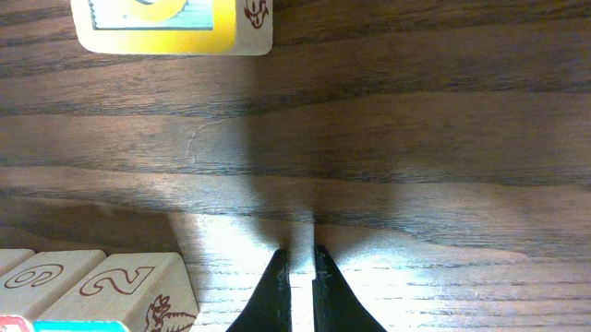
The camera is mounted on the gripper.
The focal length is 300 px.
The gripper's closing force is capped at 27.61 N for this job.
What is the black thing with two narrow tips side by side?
It is the gripper, with its two fingers showing.
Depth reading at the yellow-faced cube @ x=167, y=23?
5.0 cm
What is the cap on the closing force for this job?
The closing force is capped at 27.61 N.
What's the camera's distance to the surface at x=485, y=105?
7.5 cm
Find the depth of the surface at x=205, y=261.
10.4 cm
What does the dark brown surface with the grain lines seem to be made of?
It seems to be made of wood.
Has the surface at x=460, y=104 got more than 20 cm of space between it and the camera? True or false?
False
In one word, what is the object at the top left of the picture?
Block
